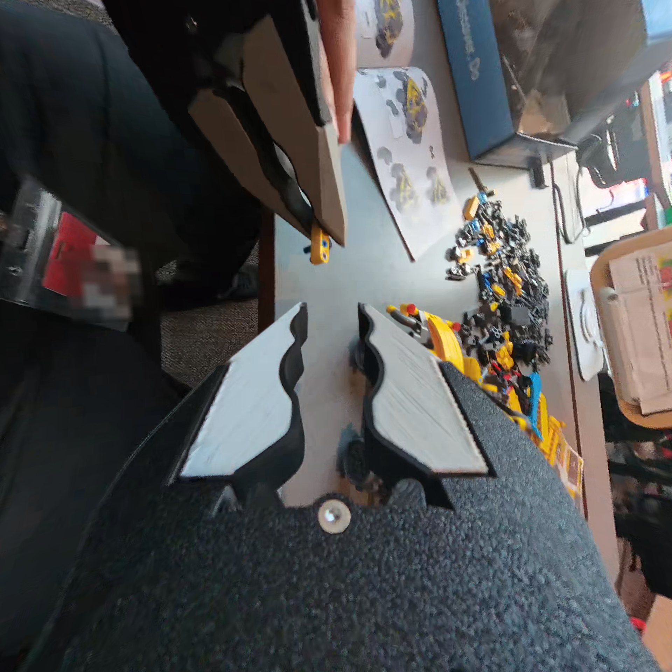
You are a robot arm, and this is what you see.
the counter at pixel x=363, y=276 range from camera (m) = 0.247
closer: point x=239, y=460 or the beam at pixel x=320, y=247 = point x=239, y=460
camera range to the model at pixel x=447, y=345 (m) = 0.227
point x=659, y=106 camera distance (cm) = 141.8
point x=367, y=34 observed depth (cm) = 24.8
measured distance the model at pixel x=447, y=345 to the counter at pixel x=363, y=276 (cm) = 9.1
